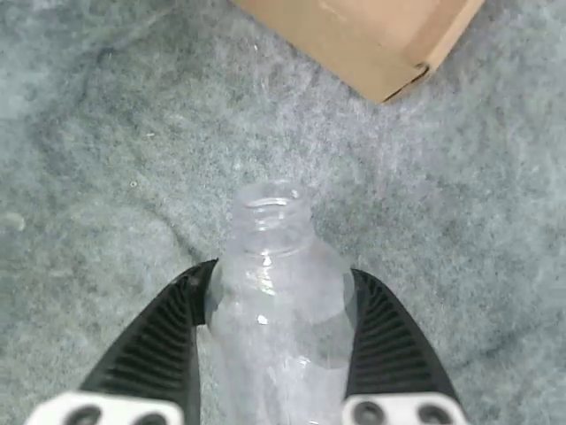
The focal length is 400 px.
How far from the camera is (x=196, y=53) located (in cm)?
18.2

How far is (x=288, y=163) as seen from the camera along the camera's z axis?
0.616ft

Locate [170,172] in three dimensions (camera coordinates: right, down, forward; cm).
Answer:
(-5.6, -1.9, 18.4)

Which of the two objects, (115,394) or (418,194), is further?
(418,194)

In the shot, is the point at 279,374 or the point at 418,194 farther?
the point at 418,194

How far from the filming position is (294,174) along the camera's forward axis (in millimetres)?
188

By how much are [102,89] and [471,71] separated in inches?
6.79

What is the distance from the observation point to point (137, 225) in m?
0.183

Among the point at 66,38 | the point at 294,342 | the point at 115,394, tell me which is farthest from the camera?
the point at 66,38

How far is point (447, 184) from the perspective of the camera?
19.5cm

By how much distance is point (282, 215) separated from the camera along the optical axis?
12.0 cm

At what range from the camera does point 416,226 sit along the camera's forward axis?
0.195 metres

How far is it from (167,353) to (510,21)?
0.208 m

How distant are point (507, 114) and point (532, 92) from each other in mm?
17

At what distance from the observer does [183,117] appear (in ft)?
0.600

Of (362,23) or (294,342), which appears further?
(362,23)

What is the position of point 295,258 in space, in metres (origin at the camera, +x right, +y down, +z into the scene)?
(0.001, 0.013, 0.119)

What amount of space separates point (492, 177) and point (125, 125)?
0.176 meters

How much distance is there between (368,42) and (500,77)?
0.297ft

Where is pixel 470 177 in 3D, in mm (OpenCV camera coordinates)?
(88, -17, 195)

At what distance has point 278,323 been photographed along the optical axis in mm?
115

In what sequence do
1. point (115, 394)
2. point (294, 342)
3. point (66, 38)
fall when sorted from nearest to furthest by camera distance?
point (115, 394)
point (294, 342)
point (66, 38)
